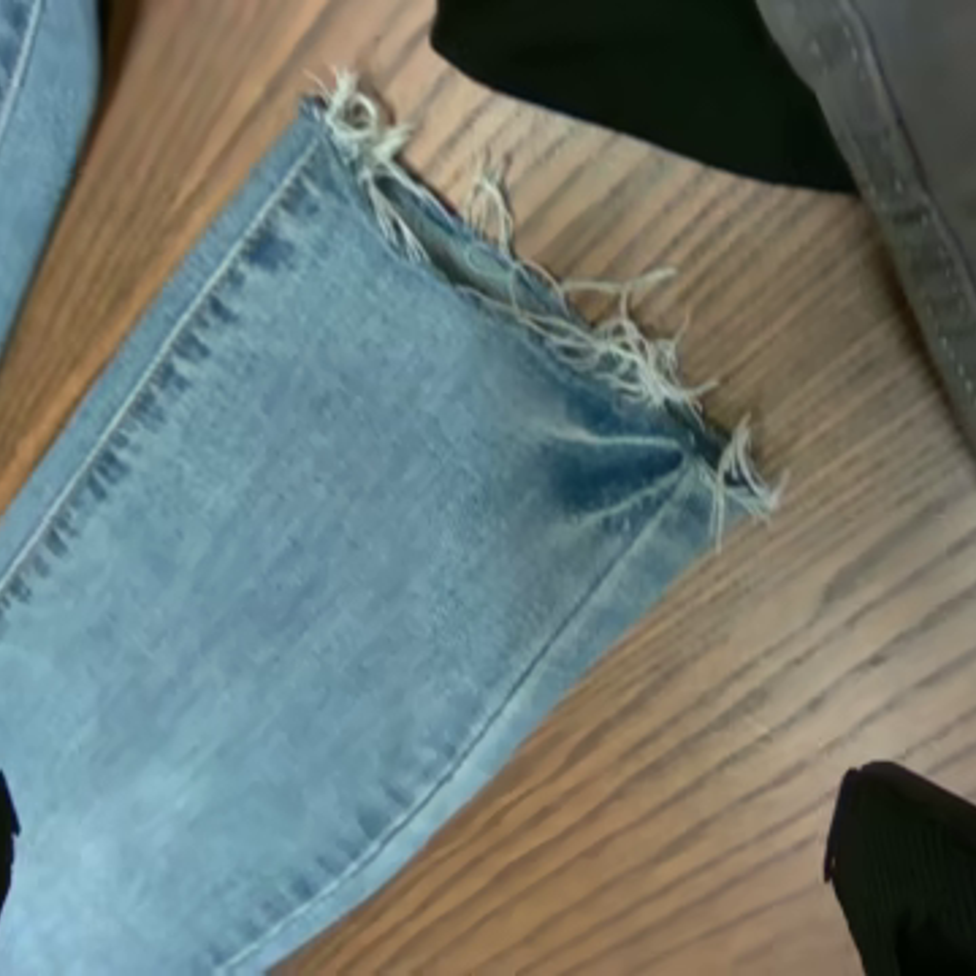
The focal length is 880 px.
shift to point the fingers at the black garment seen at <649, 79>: 0.041 meters to the right, 0.072 meters up
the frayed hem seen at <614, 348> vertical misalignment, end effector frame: 0.019 meters up
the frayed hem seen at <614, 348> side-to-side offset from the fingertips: 0.041 meters to the right
